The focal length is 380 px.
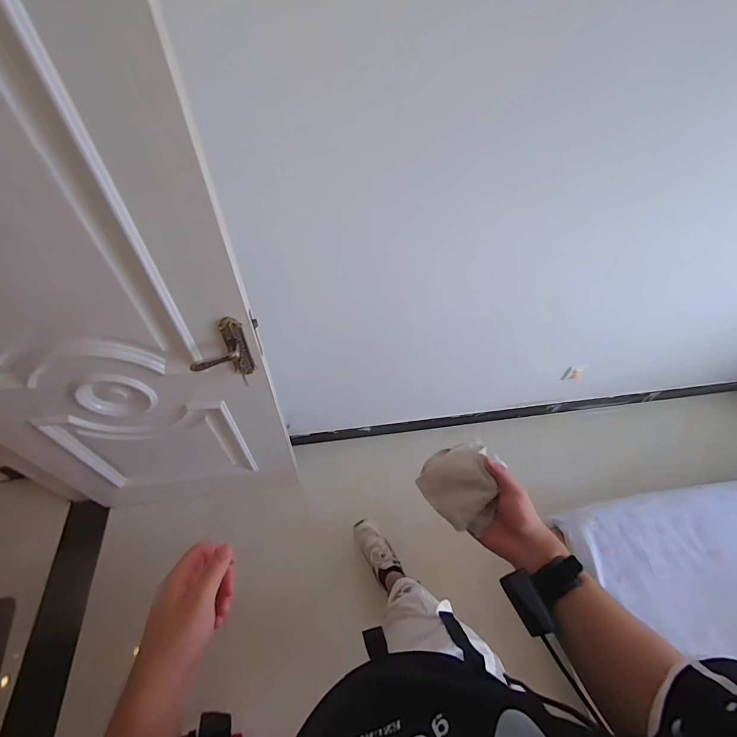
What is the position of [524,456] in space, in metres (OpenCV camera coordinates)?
(0.752, 0.423, 1.852)

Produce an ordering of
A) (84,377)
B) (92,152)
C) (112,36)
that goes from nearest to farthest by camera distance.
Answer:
1. (112,36)
2. (92,152)
3. (84,377)

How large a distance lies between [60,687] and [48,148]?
161.3 cm

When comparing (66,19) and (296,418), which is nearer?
(66,19)

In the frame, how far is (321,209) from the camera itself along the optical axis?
5.059 ft

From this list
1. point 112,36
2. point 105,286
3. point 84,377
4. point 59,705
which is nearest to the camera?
point 112,36

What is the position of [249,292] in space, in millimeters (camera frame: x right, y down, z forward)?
(-475, -304, 1539)

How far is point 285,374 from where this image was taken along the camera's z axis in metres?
1.665

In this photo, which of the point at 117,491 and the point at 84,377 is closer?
the point at 84,377

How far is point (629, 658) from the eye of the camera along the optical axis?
42.6 cm

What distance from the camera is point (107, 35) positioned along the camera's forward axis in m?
0.464

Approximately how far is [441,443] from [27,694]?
1.726 metres

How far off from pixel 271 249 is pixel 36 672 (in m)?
1.640

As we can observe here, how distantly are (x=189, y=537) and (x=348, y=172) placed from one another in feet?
5.058

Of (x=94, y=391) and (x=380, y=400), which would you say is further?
(x=380, y=400)

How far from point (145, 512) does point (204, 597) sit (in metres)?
1.357

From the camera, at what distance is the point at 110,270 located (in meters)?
0.718

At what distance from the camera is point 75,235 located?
706mm

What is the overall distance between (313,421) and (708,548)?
141.6 cm

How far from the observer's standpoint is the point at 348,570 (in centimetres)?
155.9

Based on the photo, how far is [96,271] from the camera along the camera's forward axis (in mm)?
760

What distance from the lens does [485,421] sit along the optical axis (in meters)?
1.881

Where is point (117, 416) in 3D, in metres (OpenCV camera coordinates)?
(-0.705, 0.134, 1.079)
